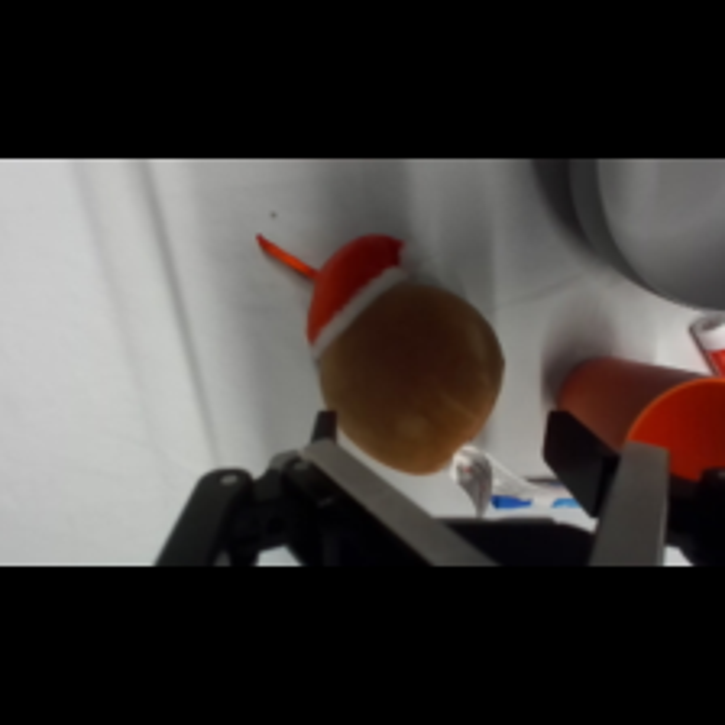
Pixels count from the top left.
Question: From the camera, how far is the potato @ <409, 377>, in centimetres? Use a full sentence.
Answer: Relative to the camera, the potato @ <409, 377> sits at a depth of 18.3 cm.

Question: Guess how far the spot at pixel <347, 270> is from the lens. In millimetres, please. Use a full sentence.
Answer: The spot at pixel <347, 270> is at a depth of 210 mm.

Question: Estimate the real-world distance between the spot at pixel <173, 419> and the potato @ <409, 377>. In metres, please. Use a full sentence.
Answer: From the spot at pixel <173, 419> to the potato @ <409, 377> it is 0.171 m.

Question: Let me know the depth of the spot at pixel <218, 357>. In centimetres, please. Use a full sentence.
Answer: The spot at pixel <218, 357> sits 25.3 cm from the camera.

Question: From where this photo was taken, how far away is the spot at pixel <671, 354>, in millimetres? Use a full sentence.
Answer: Measured from the camera, the spot at pixel <671, 354> is 269 mm away.

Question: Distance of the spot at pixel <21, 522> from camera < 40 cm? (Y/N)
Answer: Y.

